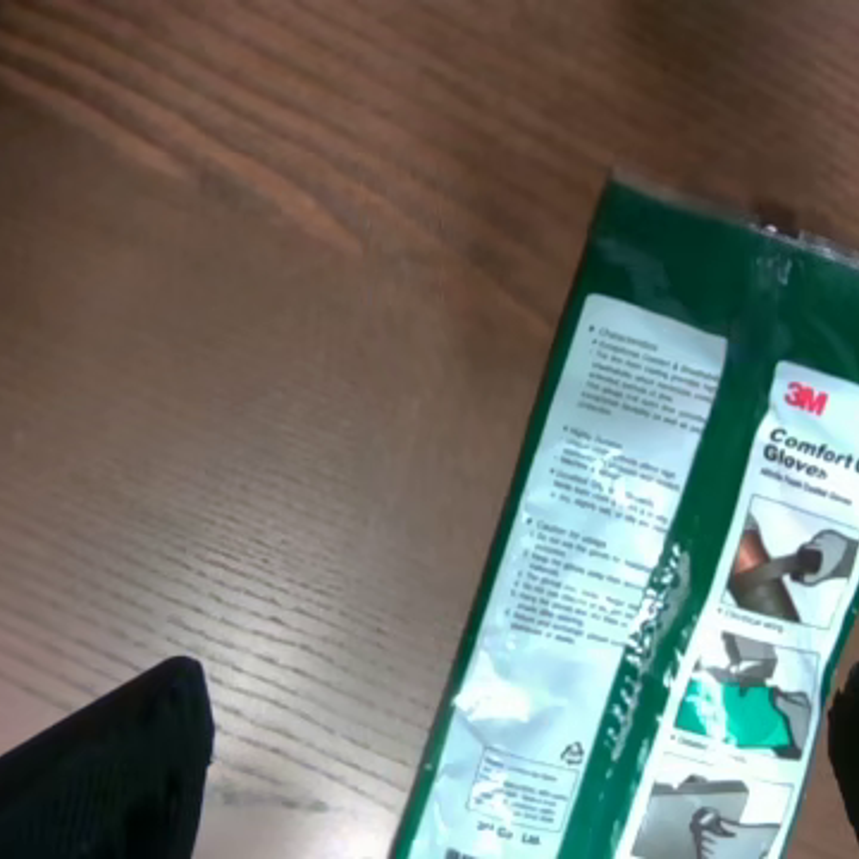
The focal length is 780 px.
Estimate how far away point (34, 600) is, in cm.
25.7
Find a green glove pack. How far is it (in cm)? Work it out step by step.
Location: (752, 361)
Edges: (503, 516), (849, 626)
Apparent span = √((849 - 503)² + (626 - 516)²) = 363 px
Actual span ≈ 13.3 cm
Depth = focal length × actual span / apparent span = 780 × 13.3 / 363 = 28.6 cm
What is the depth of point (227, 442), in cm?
26.1
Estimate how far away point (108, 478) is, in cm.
25.7
